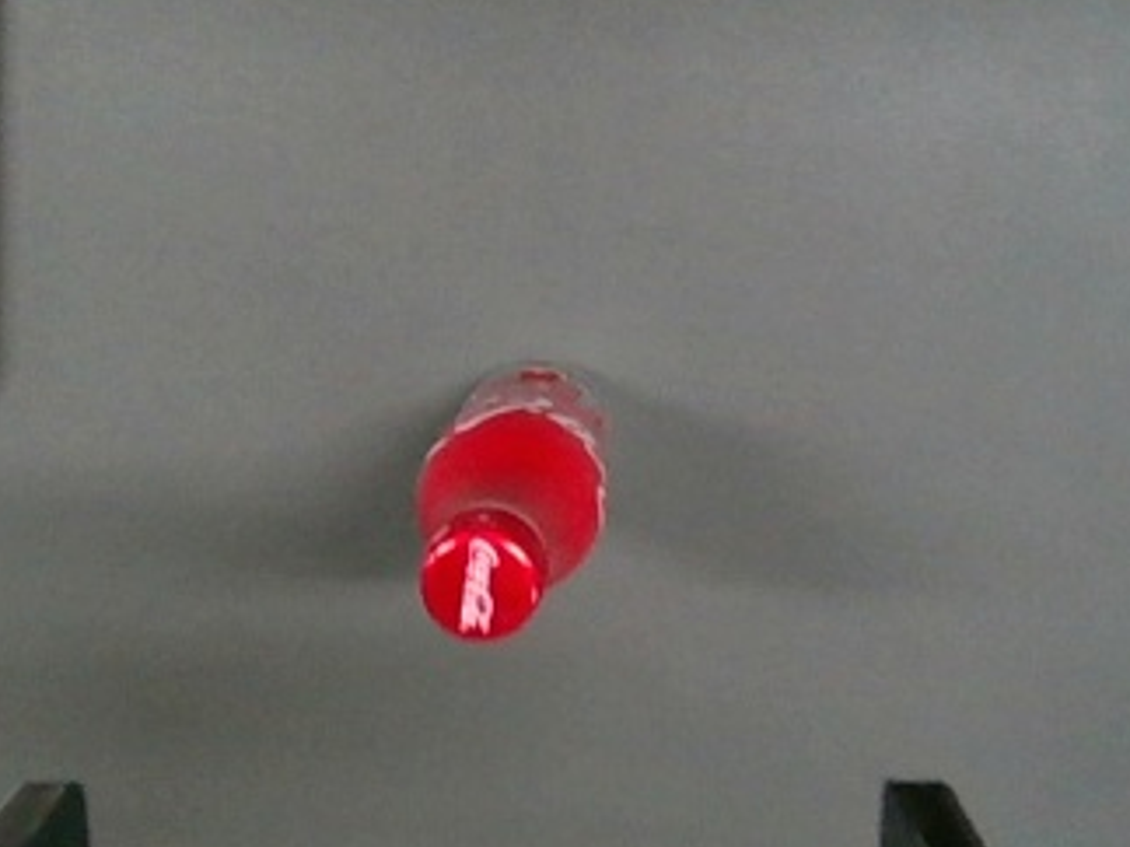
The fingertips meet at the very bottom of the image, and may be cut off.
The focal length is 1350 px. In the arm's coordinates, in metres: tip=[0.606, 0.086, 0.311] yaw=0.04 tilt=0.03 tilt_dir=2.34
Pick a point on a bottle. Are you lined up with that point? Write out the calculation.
Bottle: at (512, 491)
Where the gripper would land: (537, 484)
Gap right in the image ≈ -0.006 m
Gap up in the image ≈ -0.001 m
Image right, in the arm's axes = (cos(yaw), sin(yaw)) = (cos(0.04), sin(0.04)) = (0.999, 0.040)
Image up, in the arm's axes = (-sin(yaw), cos(yaw)) = (-0.040, 0.999)
Move = gap right × image right + gap up × image up = -0.006 × (0.999, 0.040) + (-0.001) × (-0.040, 0.999) = (-0.006, -0.001) m
Target = tip + move = (0.606, 0.086) + (-0.006, -0.001) = (0.600, 0.085) m
Distance to move = √((-0.006)² + (-0.001)²) = 0.006 m
Lined up (within 0.02 m)? 0.006 < 0.02, so yes
